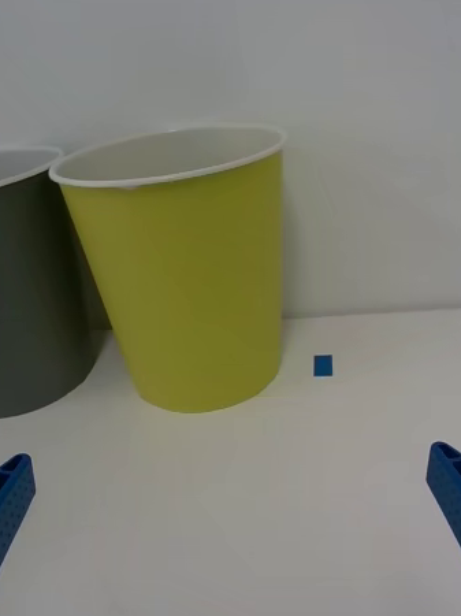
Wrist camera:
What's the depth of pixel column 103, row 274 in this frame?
0.478 metres

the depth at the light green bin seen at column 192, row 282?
0.443 metres

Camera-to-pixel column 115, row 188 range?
0.403 metres

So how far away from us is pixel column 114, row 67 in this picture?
0.545 metres

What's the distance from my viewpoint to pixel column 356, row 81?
0.502 metres

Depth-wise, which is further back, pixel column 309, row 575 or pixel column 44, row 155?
Pixel column 44, row 155

